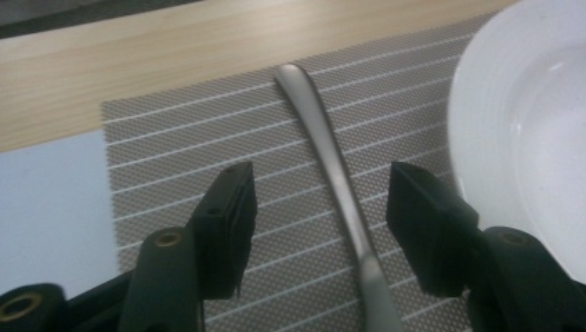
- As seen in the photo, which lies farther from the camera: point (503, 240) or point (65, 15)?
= point (65, 15)
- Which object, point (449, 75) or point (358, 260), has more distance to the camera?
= point (449, 75)
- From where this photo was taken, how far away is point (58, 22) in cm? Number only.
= 20.1
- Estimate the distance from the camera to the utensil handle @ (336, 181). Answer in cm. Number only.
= 14.1
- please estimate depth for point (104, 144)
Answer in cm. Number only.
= 14.2
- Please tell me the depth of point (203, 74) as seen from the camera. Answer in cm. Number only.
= 18.0
